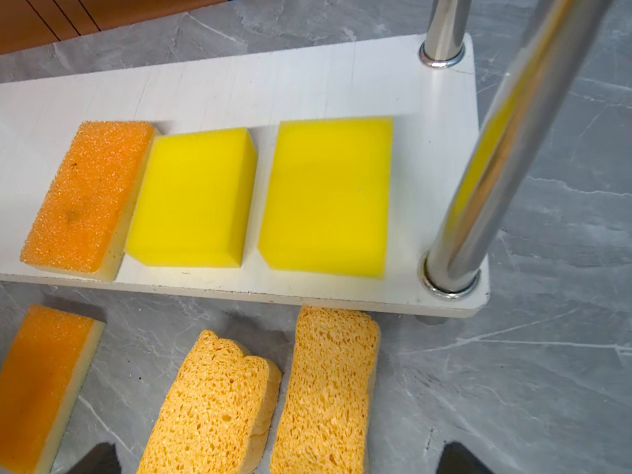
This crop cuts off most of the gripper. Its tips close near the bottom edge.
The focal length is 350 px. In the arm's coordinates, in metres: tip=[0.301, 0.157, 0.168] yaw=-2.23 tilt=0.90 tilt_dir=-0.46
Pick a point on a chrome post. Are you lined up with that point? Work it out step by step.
Chrome post: pixel (529, 97)
Spot straight below the gripper: (332, 440)
Error right in the picture ≈ 0.068 m
Error up in the picture ≈ 0.070 m
Picture right, in the arm's axes = (cos(yaw), sin(yaw)) = (cos(-2.23), sin(-2.23)) = (-0.612, -0.790)
Picture up, in the arm's axes = (-sin(yaw), cos(yaw)) = (0.790, -0.612)
Move = error right · picture right + error up · picture up = 0.068 · (-0.612, -0.790) + 0.070 · (0.790, -0.612) = (0.014, -0.097) m
Goal = tip + move = (0.301, 0.157) + (0.014, -0.097) = (0.315, 0.060) m
Length of the move = √(0.014² + (-0.097)²) = 0.098 m
Lined up (within 0.02 m)? 0.098 ≥ 0.02, so no
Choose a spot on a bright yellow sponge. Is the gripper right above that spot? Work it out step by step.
Bright yellow sponge: pixel (323, 230)
Spot straight below the gripper: (332, 440)
Error right in the picture ≈ 0.009 m (as if seen from straight overhead; perspective puts the point's pixel left of the landing spot)
Error up in the picture ≈ 0.098 m
Picture right, in the arm's axes = (cos(yaw), sin(yaw)) = (cos(-2.23), sin(-2.23)) = (-0.612, -0.790)
Picture up, in the arm's axes = (-sin(yaw), cos(yaw)) = (0.790, -0.612)
Move = error right · picture right + error up · picture up = 0.009 · (-0.612, -0.790) + 0.098 · (0.790, -0.612) = (0.072, -0.067) m
Goal = tip + move = (0.301, 0.157) + (0.072, -0.067) = (0.373, 0.090) m
Length of the move = √(0.072² + (-0.067)²) = 0.098 m
Lined up (within 0.02 m)? 0.098 ≥ 0.02, so no
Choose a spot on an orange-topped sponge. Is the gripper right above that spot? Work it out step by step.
Orange-topped sponge: pixel (76, 237)
Spot straight below the gripper: (332, 440)
Error right in the picture ≈ -0.162 m
Error up in the picture ≈ 0.120 m
Picture right, in the arm's axes = (cos(yaw), sin(yaw)) = (cos(-2.23), sin(-2.23)) = (-0.612, -0.790)
Picture up, in the arm's axes = (-sin(yaw), cos(yaw)) = (0.790, -0.612)
Move = error right · picture right + error up · picture up = -0.162 · (-0.612, -0.790) + 0.120 · (0.790, -0.612) = (0.194, 0.055) m
Goal = tip + move = (0.301, 0.157) + (0.194, 0.055) = (0.495, 0.212) m
Length of the move = √(0.194² + 0.055²) = 0.202 m
Lined up (within 0.02 m)? 0.202 ≥ 0.02, so no
